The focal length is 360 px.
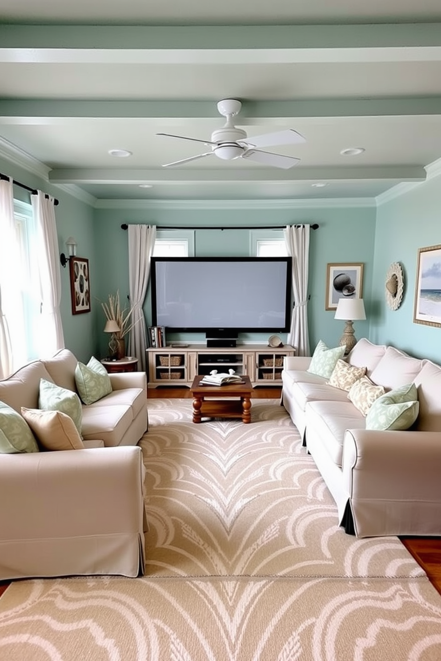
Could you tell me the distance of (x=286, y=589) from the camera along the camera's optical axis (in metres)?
1.81

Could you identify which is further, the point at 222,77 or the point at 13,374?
the point at 13,374

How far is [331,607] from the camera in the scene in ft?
5.60

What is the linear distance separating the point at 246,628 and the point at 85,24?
297 cm

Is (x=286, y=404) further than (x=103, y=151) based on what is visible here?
Yes

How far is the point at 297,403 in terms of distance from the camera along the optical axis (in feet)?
11.8

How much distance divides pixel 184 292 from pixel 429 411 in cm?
371

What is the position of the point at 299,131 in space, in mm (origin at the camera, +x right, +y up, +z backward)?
(616, 1553, -2826)

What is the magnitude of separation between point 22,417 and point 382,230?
4.84 meters

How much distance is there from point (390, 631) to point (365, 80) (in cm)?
289

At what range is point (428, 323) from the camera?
370cm

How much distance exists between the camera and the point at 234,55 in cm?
180

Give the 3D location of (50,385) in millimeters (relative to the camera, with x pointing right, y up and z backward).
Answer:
(-1227, -395, -2605)

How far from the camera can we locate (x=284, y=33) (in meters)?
1.79

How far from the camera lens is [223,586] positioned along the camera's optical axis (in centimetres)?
183

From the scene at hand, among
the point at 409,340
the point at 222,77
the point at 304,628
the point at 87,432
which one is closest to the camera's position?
the point at 304,628

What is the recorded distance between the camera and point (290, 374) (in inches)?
163

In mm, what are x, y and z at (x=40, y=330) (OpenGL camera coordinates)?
(-1843, 2, -3711)

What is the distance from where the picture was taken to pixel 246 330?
5438mm

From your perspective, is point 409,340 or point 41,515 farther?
point 409,340

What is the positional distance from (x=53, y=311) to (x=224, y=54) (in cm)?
285

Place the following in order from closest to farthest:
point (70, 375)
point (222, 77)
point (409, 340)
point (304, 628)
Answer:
1. point (304, 628)
2. point (222, 77)
3. point (70, 375)
4. point (409, 340)

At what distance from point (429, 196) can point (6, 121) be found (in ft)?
12.6
